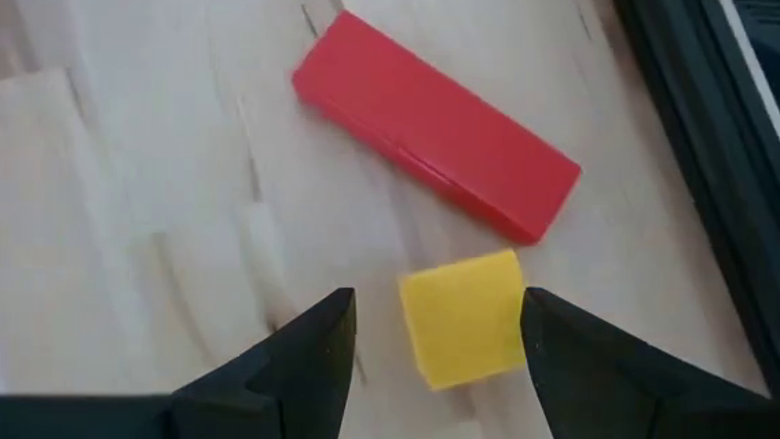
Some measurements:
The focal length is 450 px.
To get the tool pointing straight at the block @ (462, 297), which way do I go and by how much? I need it in millimeters. Roughly is fine. Write numbers in words.
Answer:
Right by five millimetres / up by one millimetre
